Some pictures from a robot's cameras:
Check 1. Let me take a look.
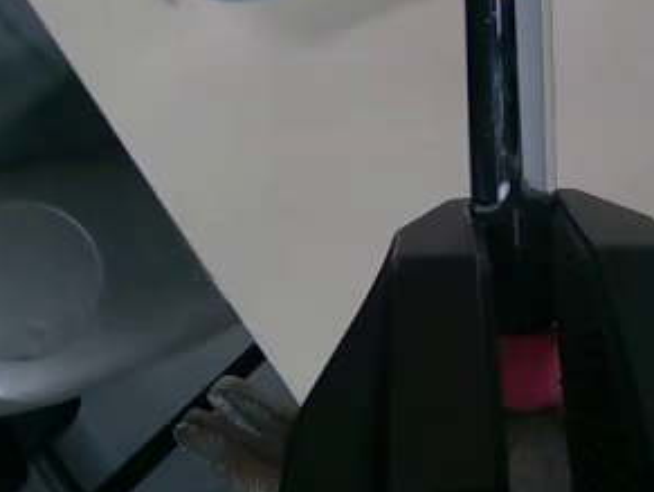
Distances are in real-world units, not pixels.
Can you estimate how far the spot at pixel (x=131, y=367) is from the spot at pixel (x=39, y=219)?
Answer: About 7 cm, straight-line.
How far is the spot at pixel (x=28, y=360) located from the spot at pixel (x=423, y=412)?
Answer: Best guess: 28 cm.
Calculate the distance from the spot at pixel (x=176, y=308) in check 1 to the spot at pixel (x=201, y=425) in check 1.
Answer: Somewhere around 25 cm.
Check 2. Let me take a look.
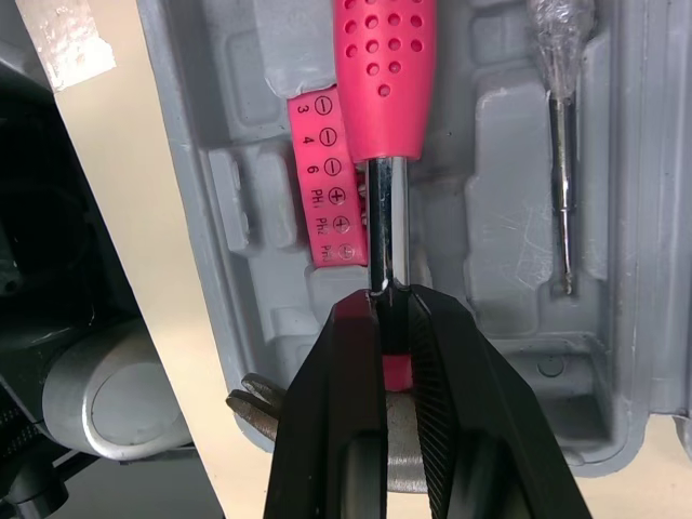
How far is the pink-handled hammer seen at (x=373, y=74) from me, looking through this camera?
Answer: Depth: 9 cm.
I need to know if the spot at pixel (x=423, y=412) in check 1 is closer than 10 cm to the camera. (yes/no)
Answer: yes
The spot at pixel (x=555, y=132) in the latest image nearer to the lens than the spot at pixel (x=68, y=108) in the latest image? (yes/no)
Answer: yes
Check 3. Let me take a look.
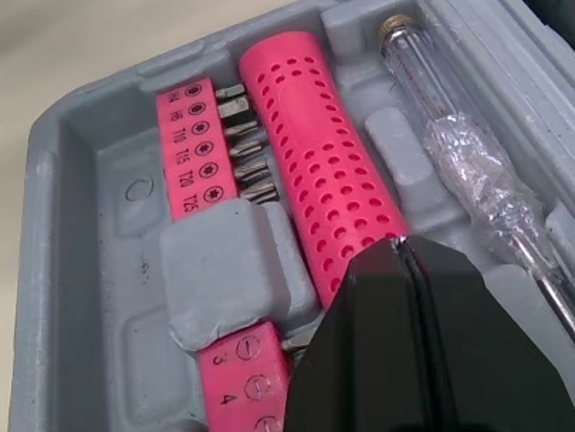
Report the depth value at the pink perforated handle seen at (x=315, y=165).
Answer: That's 12 cm.
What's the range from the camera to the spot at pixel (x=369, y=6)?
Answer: Roughly 15 cm from the viewpoint.
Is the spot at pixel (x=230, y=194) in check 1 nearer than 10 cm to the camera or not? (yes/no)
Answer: no
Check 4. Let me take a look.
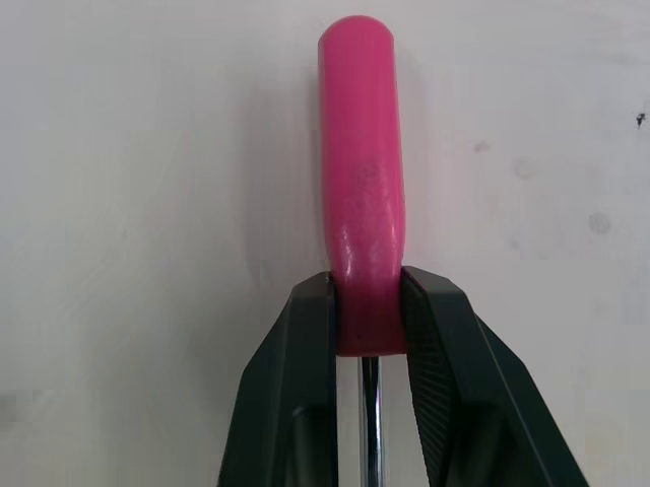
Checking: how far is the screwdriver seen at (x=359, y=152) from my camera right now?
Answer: 9 cm.
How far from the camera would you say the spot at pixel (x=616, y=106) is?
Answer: 13 cm, roughly.
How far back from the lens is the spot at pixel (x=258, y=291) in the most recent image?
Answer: The camera is 11 cm from the spot at pixel (x=258, y=291) in the most recent image.
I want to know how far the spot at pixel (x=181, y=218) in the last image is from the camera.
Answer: Estimated at 12 cm.
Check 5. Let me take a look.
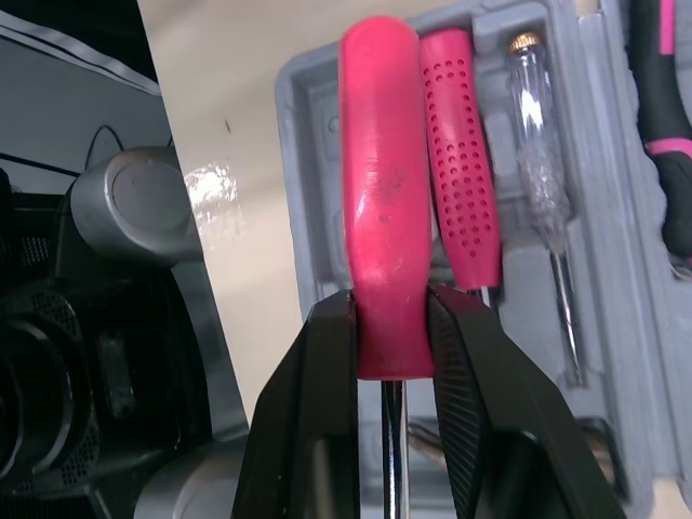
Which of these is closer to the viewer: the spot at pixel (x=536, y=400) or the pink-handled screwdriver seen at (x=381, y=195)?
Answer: The spot at pixel (x=536, y=400), I think.
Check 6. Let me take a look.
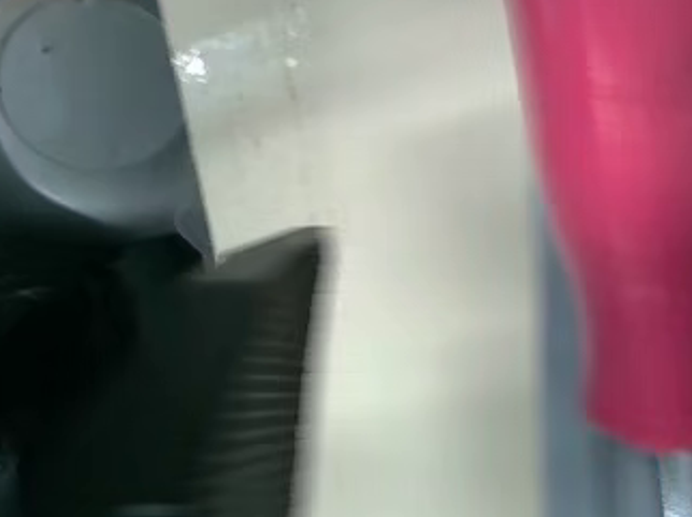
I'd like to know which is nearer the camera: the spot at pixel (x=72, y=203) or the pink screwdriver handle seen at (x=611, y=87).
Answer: the pink screwdriver handle seen at (x=611, y=87)
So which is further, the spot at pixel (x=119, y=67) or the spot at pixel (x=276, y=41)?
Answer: The spot at pixel (x=119, y=67) is further away.
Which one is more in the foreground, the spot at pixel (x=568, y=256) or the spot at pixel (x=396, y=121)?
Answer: The spot at pixel (x=568, y=256) is nearer.
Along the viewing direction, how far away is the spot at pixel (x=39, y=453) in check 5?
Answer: Close to 24 cm.
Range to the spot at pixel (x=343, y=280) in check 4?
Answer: Somewhere near 9 cm.
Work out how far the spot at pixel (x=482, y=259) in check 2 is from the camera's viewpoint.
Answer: I'd say 11 cm.
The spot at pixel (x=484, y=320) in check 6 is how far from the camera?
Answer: The camera is 14 cm from the spot at pixel (x=484, y=320) in check 6.
